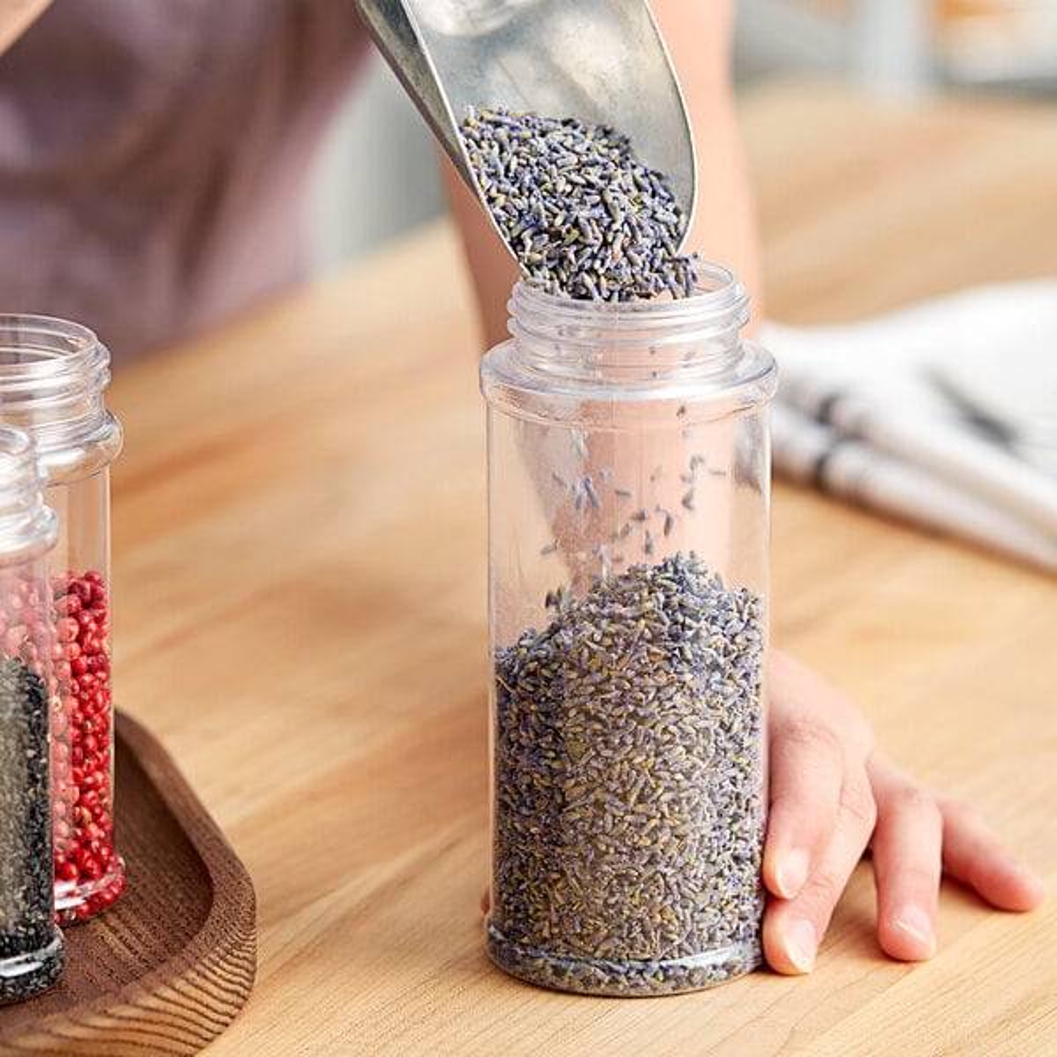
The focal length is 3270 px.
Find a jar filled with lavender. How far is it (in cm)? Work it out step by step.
Pixel: (629, 638)
Edge pixels: (592, 258), (624, 992)
Size in pixels = √((624 − 592)² + (992 − 258)²) = 735 px
Real size ≈ 13.8 cm
Distance from the camera = focal length × real size / size in pixels = 3270 × 13.8 / 735 = 61.4 cm
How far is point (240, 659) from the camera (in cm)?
77.8
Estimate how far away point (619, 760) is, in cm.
60.8
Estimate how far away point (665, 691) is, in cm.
60.6
